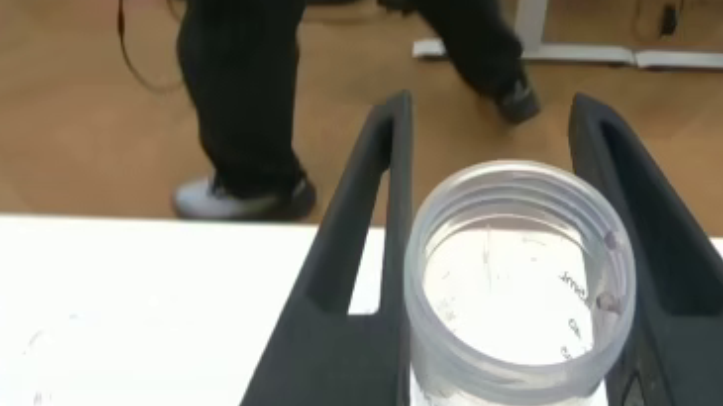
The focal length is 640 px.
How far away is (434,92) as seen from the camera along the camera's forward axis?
5.140 feet

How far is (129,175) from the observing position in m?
1.416

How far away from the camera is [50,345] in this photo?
32.6 centimetres

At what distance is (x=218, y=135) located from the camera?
1.106m

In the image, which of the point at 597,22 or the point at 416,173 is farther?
the point at 597,22

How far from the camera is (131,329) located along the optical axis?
0.327 metres

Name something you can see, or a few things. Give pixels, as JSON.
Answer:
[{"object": "slim clear tube", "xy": [514, 307]}]

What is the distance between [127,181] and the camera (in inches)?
55.39

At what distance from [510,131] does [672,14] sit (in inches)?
27.91

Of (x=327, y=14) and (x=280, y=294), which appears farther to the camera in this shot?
(x=327, y=14)

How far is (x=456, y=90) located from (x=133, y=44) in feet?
2.853

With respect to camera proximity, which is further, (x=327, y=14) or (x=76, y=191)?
(x=327, y=14)

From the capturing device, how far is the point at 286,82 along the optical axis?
105.8cm

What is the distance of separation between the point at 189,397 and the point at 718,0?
2.083 metres

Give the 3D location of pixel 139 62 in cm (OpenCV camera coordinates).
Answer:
(-56.3, -36.4, 169.0)

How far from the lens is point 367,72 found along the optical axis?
64.23 inches

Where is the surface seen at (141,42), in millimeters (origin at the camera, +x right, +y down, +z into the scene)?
(-582, -432, 1754)

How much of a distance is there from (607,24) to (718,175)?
63.0 centimetres
